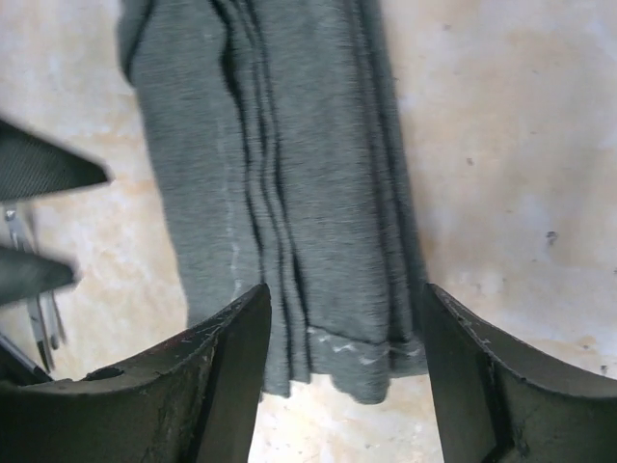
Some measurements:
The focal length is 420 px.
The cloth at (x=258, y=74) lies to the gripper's left.
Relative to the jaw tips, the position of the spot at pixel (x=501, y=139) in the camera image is higher.
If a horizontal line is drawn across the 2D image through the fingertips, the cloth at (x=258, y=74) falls above it.
